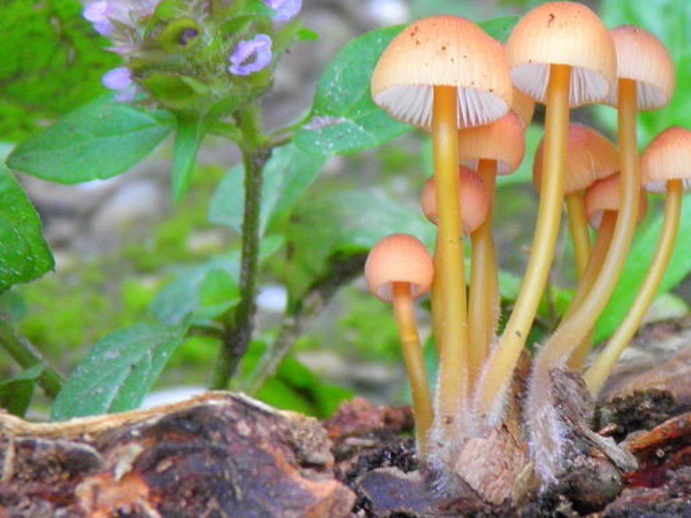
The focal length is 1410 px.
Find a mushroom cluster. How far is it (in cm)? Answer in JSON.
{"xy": [564, 175], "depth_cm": 18.4}
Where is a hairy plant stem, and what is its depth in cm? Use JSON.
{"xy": [247, 251], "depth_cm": 21.0}
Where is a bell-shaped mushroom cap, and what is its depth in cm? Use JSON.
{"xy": [443, 67], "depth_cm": 16.9}
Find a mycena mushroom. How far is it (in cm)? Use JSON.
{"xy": [443, 105], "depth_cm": 17.8}
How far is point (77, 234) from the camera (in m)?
0.343
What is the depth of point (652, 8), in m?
0.281
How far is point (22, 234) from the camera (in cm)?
18.4
